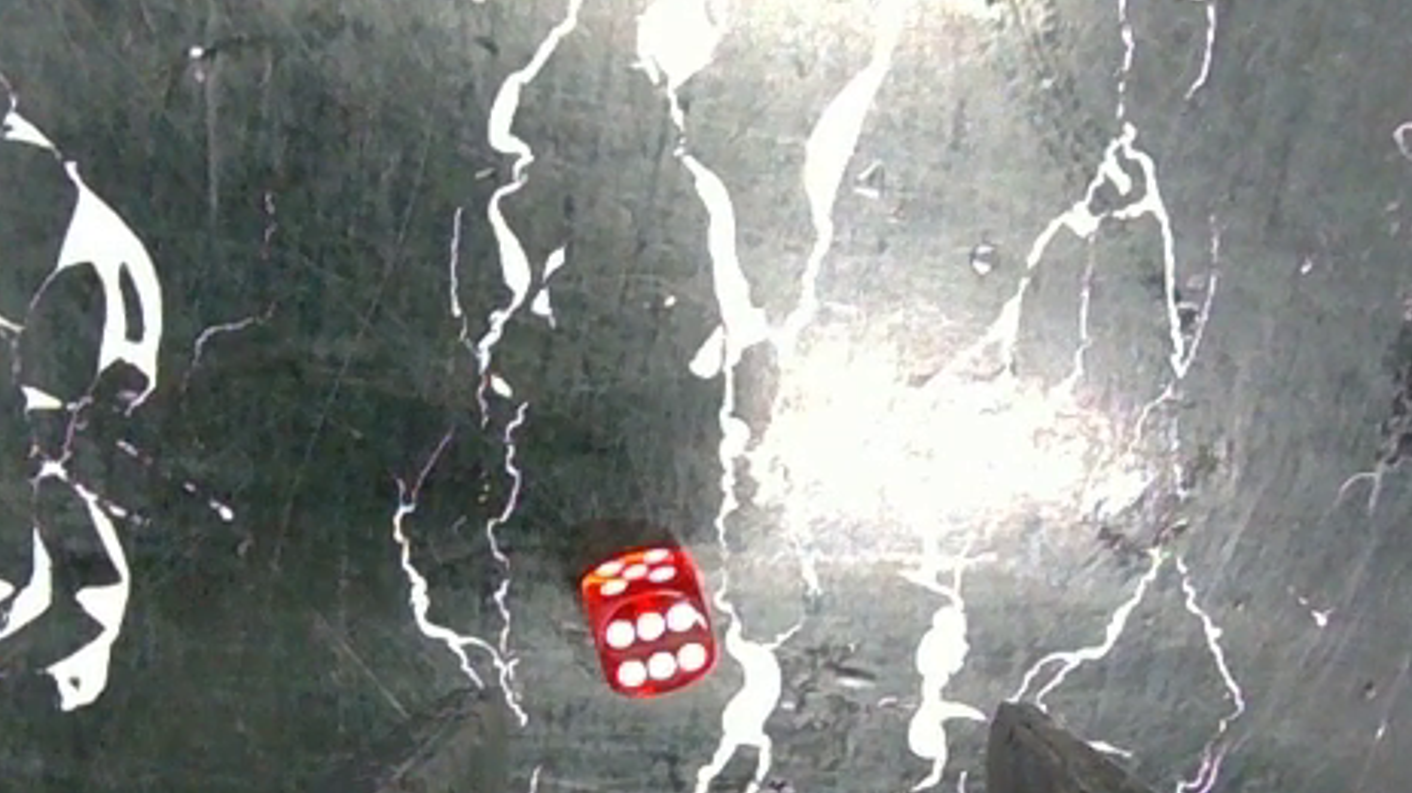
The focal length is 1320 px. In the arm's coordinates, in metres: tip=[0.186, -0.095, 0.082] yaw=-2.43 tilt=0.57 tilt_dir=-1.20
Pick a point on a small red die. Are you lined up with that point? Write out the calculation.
Small red die: pixel (645, 587)
Spot straight below the gripper: (668, 565)
Offset right in the image ≈ -0.004 m
Offset up in the image ≈ -0.003 m
Image right, in the arm's axes = (cos(yaw), sin(yaw)) = (cos(-2.43), sin(-2.43)) = (-0.757, -0.653)
Image up, in the arm's axes = (-sin(yaw), cos(yaw)) = (0.653, -0.757)
Move = offset right × image right + offset up × image up = -0.004 × (-0.757, -0.653) + (-0.003) × (0.653, -0.757) = (0.001, 0.005) m
Target = tip + move = (0.186, -0.095) + (0.001, 0.005) = (0.187, -0.090) m
Length of the move = √(0.001² + 0.005²) = 0.005 m
Lined up (within 0.02 m)? 0.005 < 0.02, so yes
